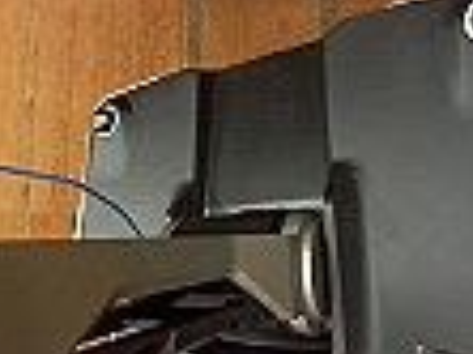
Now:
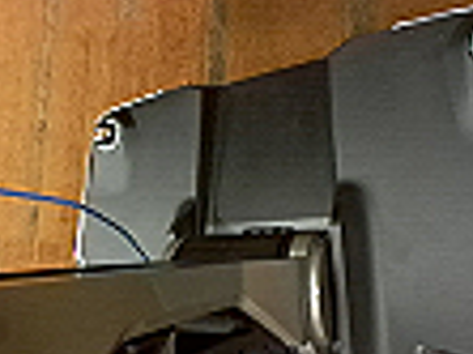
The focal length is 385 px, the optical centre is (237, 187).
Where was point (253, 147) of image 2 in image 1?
[249, 130]
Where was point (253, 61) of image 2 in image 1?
[250, 48]
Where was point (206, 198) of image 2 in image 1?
[203, 181]
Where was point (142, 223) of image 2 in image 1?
[141, 207]
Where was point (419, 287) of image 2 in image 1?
[411, 263]
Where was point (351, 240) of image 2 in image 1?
[343, 219]
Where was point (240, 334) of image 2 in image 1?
[233, 305]
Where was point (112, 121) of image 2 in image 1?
[111, 108]
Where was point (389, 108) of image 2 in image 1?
[382, 88]
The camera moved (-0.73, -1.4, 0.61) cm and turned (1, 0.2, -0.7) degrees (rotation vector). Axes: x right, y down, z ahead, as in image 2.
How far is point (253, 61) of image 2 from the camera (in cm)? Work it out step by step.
Match in image 1: (250, 48)
Lens distortion: small
With the camera's turn undone = (250, 48) rotated by (-1, -0.2, 0.7) degrees = (250, 56)
Disparity in y = 56 − 61 = -5 px, too small to triangulate
Depth by eye ≈ 82.0 cm
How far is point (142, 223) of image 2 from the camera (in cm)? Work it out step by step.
Match in image 1: (141, 207)
Lens distortion: small
With the camera's turn undone = (141, 207) rotated by (-1, -0.2, 0.7) degrees = (139, 213)
Disparity in y = 213 − 223 = -10 px
Pixels from centre = 213 − 187 = 26 px
Depth = (focal length × move down − pixels from centre × move ahead) ÷ disparity = (385 × (-1.4) − 26 × 0.61) ÷ (-10) = (-539 − 15.86) ÷ (-10) = -554.86 ÷ (-10) = 55.5 cm
